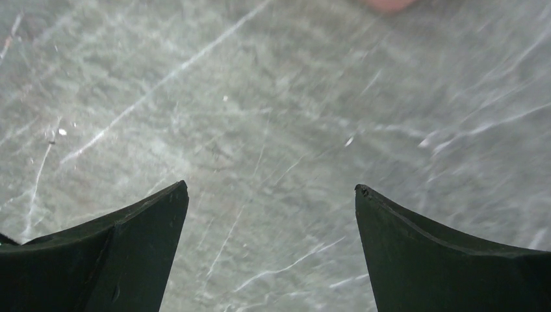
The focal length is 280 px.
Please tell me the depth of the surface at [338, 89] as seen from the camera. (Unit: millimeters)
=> 274 mm from the camera.
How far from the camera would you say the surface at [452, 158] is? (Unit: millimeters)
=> I'd say 281 mm.
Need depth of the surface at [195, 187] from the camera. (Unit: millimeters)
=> Close to 290 mm.
